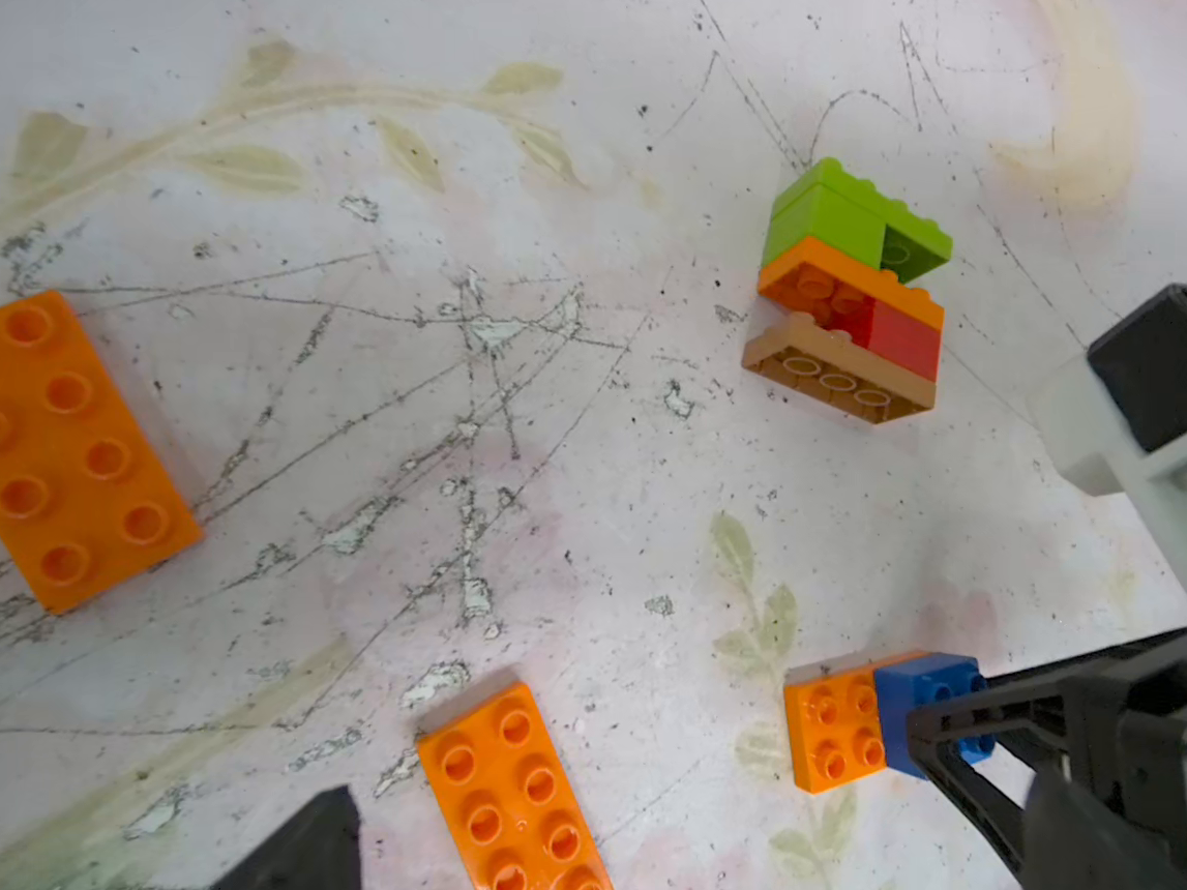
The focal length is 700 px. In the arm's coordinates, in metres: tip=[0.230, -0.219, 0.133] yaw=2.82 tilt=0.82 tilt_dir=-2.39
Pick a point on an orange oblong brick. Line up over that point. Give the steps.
Orange oblong brick: at (831, 707)
Where the gripper would land: (515, 721)
Error right in the picture ≈ 0.106 m
Error up in the picture ≈ -0.003 m
Picture right, in the arm's axes = (cos(yaw), sin(yaw)) = (cos(2.82), sin(2.82)) = (-0.949, 0.316)
Picture up, in the arm's axes = (-sin(yaw), cos(yaw)) = (-0.316, -0.949)
Move = error right * picture right + error up * picture up = 0.106 * (-0.949, 0.316) + (-0.003) * (-0.316, -0.949) = (-0.100, 0.036) m
New position = tip + move = (0.230, -0.219) + (-0.100, 0.036) = (0.130, -0.183) m
Length of the move = sqrt((-0.100)^2 + 0.036^2) = 0.106 m
Lined up before moving (within 0.02 m)? 0.106 >= 0.02, so no
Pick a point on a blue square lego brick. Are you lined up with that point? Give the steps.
Blue square lego brick: at (935, 677)
Where the gripper would land: (515, 721)
Error right in the picture ≈ 0.136 m
Error up in the picture ≈ 0.006 m
Picture right, in the arm's axes = (cos(yaw), sin(yaw)) = (cos(2.82), sin(2.82)) = (-0.949, 0.316)
Picture up, in the arm's axes = (-sin(yaw), cos(yaw)) = (-0.316, -0.949)
Move = error right * picture right + error up * picture up = 0.136 * (-0.949, 0.316) + 0.006 * (-0.316, -0.949) = (-0.131, 0.037) m
New position = tip + move = (0.230, -0.219) + (-0.131, 0.037) = (0.099, -0.182) m
Length of the move = sqrt((-0.131)^2 + 0.037^2) = 0.136 m
Lined up (within 0.02 m)? 0.136 >= 0.02, so no
